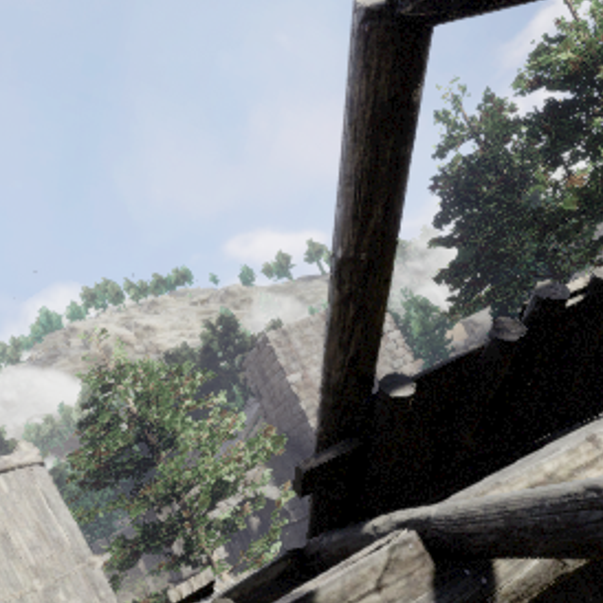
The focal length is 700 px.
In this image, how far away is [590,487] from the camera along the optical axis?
3.66 meters

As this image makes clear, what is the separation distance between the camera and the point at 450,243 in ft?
80.0

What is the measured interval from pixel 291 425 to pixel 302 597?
2758 cm

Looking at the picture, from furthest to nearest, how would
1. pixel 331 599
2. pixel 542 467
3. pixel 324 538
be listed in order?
pixel 324 538, pixel 542 467, pixel 331 599

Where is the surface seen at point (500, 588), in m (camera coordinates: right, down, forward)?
(1.34, 1.98, 4.75)

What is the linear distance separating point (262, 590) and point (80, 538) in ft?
28.5

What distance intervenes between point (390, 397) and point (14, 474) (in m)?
11.3

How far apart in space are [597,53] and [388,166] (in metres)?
11.5

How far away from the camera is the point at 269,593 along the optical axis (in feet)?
21.8

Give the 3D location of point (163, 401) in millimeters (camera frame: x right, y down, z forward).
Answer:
(-3328, 2461, 16390)

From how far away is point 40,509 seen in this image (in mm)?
13857

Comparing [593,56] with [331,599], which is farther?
[593,56]

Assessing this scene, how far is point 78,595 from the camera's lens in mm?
13377

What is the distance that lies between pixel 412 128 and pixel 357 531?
134 inches

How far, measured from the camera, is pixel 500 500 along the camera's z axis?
4346 mm

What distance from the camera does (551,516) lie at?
385cm

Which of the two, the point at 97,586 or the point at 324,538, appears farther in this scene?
the point at 97,586

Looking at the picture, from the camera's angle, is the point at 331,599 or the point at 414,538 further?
the point at 414,538

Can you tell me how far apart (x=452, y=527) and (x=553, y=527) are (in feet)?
3.22

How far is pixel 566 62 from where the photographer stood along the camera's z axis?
46.6ft

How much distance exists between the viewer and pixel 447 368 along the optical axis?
624 centimetres

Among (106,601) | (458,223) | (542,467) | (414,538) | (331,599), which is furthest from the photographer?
(458,223)

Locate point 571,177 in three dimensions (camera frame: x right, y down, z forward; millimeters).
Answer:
(4485, -1951, 13231)
